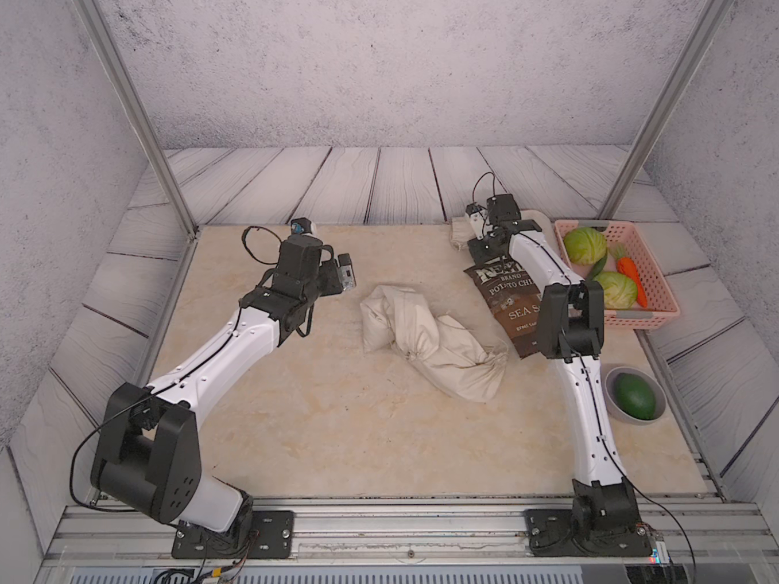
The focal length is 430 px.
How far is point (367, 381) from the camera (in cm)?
93.4
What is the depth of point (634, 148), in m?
1.07
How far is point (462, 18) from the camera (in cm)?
86.2
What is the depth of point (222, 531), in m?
0.62
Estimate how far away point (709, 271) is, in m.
0.88
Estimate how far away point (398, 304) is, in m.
0.90
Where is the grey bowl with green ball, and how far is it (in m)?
(636, 394), 0.848 m
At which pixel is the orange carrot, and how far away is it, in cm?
(626, 265), 110.1 cm
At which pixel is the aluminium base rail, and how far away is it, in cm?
(347, 529), 76.2 cm
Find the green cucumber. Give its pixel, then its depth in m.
(597, 267), 1.117 m
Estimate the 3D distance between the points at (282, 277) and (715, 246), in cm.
84.7
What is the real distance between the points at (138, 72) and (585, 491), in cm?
116.0
